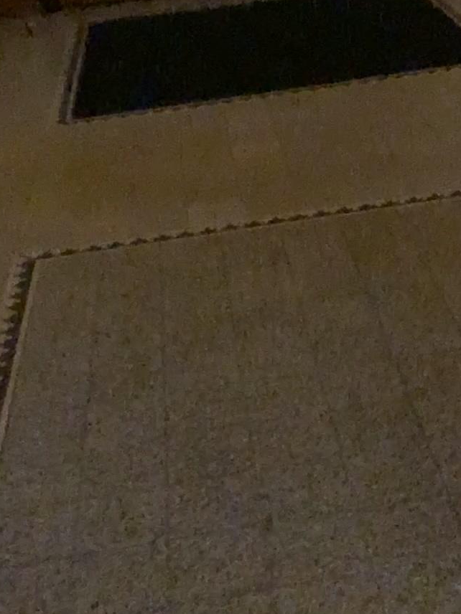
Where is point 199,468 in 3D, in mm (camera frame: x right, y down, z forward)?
(-70, 370, 2651)

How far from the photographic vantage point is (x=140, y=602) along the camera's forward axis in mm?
2260

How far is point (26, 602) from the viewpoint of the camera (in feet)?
7.58

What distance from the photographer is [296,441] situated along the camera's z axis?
8.83 ft

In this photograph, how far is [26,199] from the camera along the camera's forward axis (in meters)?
4.39

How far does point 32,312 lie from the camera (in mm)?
3500

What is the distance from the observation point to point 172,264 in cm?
368

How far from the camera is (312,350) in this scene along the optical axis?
307 cm

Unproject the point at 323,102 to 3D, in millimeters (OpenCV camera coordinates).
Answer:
(403, -887, 4959)

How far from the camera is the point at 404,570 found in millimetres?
2237

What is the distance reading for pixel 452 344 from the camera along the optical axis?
2.99 metres
